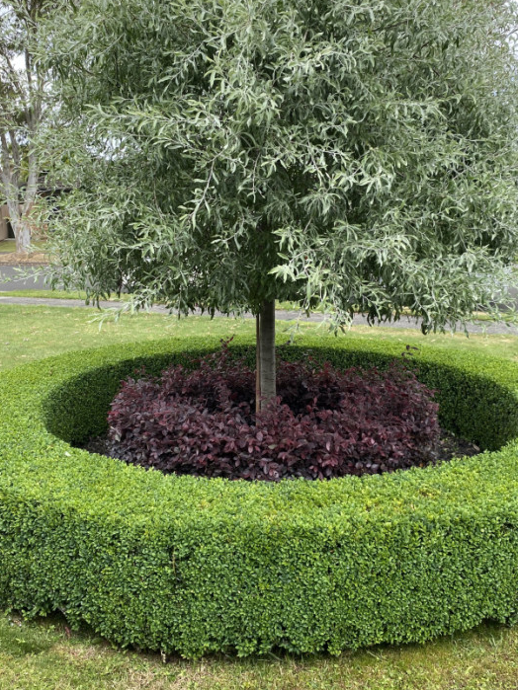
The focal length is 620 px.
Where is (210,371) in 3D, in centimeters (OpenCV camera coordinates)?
(-50, 27, 640)

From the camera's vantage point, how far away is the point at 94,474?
13.3 feet

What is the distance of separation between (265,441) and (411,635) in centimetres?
183

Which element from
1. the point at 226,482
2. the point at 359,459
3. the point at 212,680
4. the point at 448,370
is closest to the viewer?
the point at 212,680

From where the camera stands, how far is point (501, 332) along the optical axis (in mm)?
12170

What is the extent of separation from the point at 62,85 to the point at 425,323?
311cm

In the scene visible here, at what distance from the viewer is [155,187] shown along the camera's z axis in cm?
414

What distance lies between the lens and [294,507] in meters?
3.55

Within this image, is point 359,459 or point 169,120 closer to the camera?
point 169,120

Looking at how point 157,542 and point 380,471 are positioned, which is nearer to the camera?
point 157,542

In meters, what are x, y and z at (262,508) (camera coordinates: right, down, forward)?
(0.02, 0.93, 3.53)

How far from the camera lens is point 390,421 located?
5.39m

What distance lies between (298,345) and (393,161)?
13.2 ft

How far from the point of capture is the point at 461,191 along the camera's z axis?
406 cm

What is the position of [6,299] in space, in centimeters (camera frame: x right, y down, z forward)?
(-696, -126, 1727)

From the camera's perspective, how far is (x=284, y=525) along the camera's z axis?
334 centimetres

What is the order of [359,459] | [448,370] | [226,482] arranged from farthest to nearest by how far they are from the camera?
[448,370] > [359,459] > [226,482]

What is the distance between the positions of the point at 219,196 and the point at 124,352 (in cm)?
392

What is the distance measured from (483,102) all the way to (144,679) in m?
4.27

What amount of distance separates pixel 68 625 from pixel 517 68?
4888mm

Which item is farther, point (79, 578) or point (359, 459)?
point (359, 459)

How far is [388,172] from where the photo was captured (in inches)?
147

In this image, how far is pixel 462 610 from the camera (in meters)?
3.56
